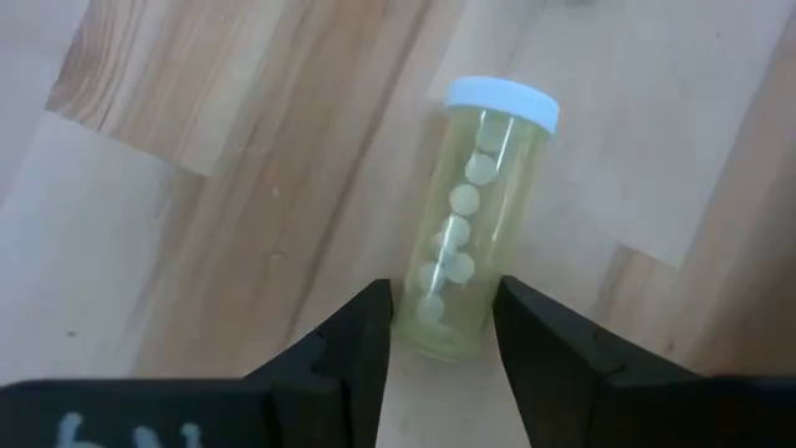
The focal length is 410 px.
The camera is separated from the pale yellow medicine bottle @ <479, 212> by 10cm.
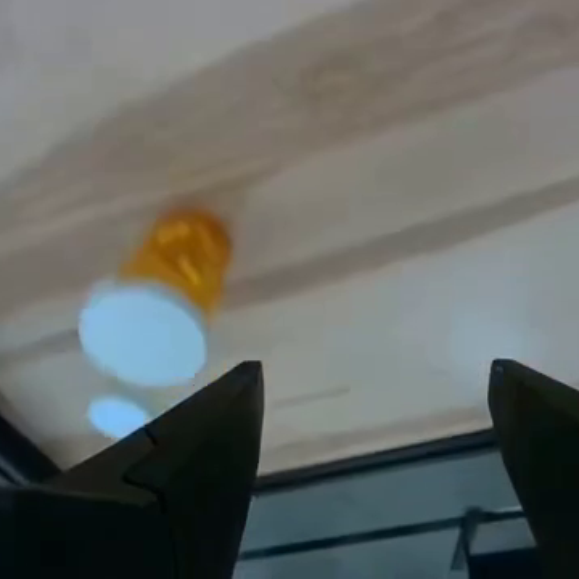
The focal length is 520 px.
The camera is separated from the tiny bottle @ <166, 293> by 18cm.
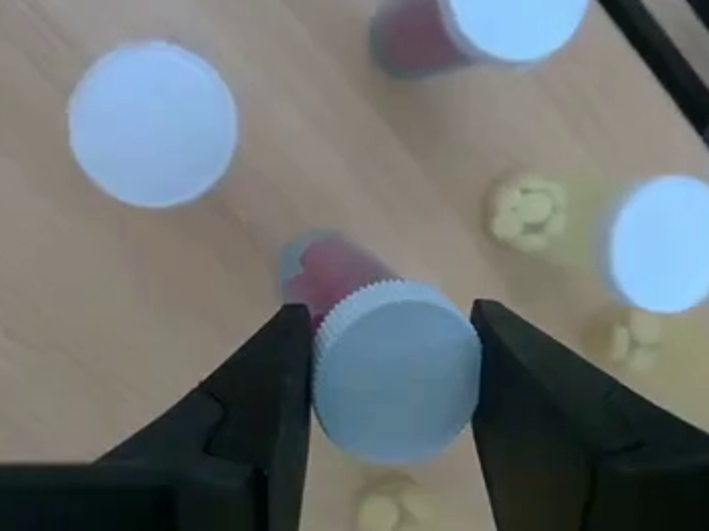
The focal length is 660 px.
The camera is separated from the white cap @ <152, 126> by 10cm.
